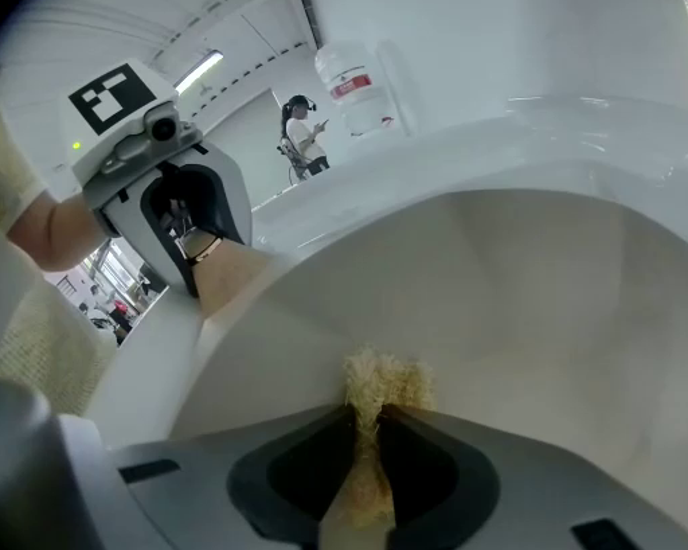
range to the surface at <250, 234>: 154 millimetres
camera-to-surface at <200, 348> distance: 84 millimetres
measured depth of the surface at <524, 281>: 96 millimetres
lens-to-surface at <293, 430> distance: 65 millimetres
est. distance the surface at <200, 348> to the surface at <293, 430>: 58 millimetres
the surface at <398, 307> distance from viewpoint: 112 millimetres
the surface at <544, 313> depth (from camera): 88 millimetres
